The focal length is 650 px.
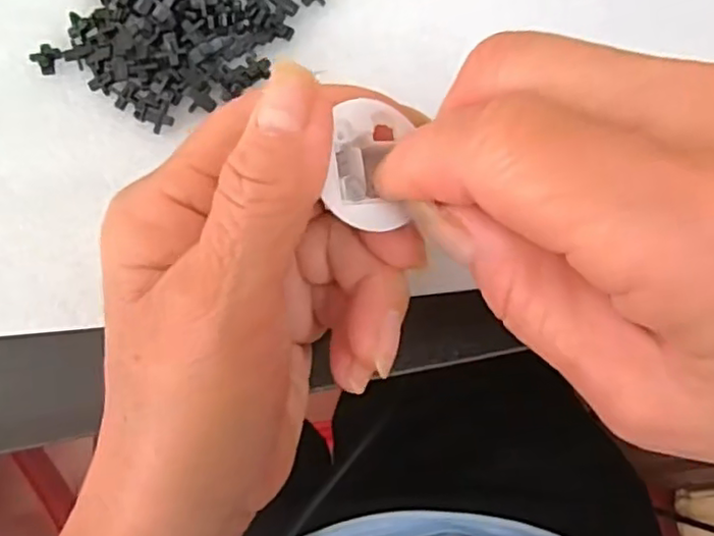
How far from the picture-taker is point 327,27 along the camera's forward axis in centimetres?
22.8

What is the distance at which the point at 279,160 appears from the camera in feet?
0.471

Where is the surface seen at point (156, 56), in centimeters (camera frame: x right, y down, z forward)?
(-7.0, -7.3, 21.8)

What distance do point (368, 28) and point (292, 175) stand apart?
108 mm

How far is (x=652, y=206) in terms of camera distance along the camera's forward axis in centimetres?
10.4

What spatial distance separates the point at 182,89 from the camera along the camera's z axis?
0.219 m

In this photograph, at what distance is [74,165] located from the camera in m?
0.216

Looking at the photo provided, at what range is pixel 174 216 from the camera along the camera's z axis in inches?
5.92

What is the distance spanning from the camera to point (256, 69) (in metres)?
0.220

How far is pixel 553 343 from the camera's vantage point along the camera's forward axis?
13.8cm

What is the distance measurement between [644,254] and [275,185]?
7.4 centimetres

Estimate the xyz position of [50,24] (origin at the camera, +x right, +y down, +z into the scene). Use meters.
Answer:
(-0.109, -0.086, 0.221)

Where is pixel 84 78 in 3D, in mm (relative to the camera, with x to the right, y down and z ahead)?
(-96, -66, 218)

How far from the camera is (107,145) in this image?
0.712ft
